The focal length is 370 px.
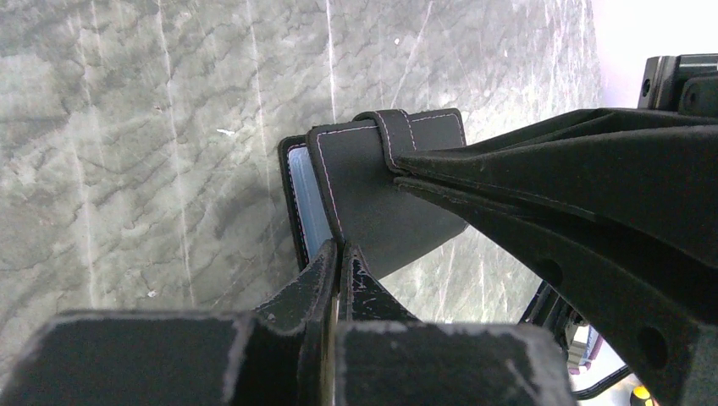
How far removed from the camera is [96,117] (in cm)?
11.3

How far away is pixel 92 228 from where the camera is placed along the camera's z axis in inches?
4.44

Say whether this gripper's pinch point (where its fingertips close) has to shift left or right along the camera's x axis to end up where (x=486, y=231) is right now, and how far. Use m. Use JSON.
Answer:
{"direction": "right", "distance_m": 0.049}

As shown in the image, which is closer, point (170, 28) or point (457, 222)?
point (170, 28)

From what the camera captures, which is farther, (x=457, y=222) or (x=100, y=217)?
(x=457, y=222)

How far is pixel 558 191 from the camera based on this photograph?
92 millimetres

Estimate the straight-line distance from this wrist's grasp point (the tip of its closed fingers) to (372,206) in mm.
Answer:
21

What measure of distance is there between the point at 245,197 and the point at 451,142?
108 millimetres

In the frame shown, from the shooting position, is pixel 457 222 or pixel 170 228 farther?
pixel 457 222

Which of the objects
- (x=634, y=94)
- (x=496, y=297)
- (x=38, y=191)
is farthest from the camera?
(x=634, y=94)

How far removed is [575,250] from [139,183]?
0.433ft

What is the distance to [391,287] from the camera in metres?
0.21

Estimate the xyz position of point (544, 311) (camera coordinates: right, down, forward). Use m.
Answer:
(0.176, 0.100, 0.341)

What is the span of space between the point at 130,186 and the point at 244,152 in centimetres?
4.2

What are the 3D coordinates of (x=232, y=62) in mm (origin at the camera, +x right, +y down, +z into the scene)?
(-49, -56, 142)

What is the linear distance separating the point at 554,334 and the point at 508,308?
82mm

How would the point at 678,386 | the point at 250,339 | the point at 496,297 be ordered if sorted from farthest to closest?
the point at 496,297 → the point at 678,386 → the point at 250,339

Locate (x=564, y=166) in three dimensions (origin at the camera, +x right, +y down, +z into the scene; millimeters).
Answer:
(51, -10, 89)

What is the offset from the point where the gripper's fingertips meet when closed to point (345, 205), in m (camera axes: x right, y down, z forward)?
(0.001, -0.017, -0.004)

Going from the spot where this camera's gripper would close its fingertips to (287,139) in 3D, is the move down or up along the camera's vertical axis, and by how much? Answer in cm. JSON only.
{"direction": "up", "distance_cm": 4.6}

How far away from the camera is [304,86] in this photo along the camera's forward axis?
164mm

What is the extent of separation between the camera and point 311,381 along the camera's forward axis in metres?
0.06

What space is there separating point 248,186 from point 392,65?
110mm

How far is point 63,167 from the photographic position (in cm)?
10.8

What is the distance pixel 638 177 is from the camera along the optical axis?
0.232 ft

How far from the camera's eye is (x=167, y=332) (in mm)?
33

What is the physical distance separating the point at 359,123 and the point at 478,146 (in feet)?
0.17
